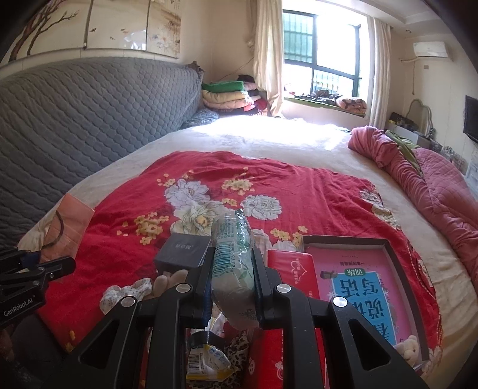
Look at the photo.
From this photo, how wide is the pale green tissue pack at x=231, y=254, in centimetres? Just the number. 2.2
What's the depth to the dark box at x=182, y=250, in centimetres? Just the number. 26.7
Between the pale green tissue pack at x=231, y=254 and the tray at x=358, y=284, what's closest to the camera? pale green tissue pack
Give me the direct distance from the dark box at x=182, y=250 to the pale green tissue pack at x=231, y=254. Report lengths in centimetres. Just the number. 18.8
